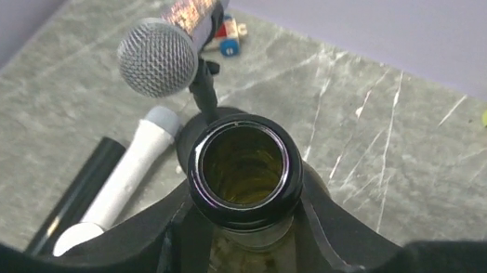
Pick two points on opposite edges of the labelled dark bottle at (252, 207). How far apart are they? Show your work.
Real size: about 2.5 cm
Opposite edges: (195, 203), (293, 210)
Size in pixels = sqrt((293 - 195)^2 + (210 - 203)^2) = 98 px
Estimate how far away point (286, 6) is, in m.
0.599
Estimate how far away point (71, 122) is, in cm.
55.9
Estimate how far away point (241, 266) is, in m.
0.166
